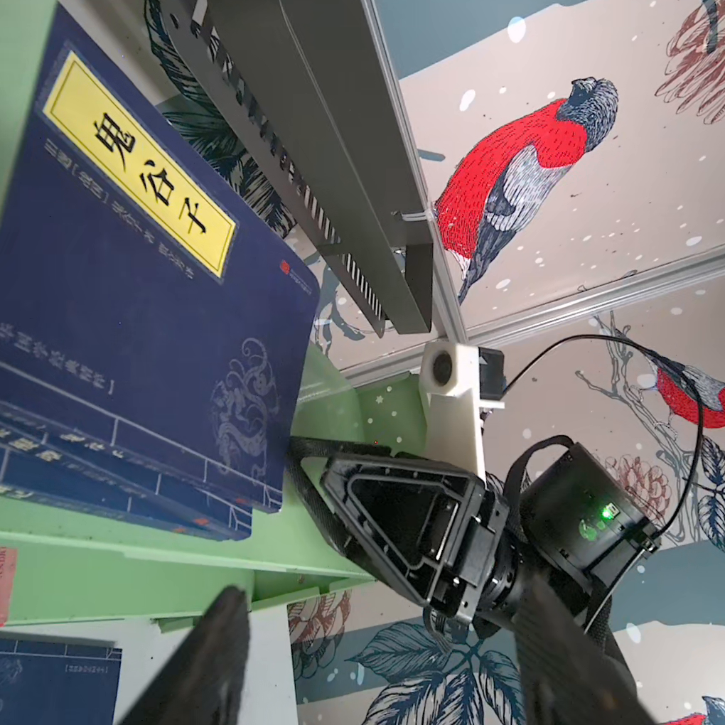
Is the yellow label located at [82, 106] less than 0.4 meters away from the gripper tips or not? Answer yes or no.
Yes.
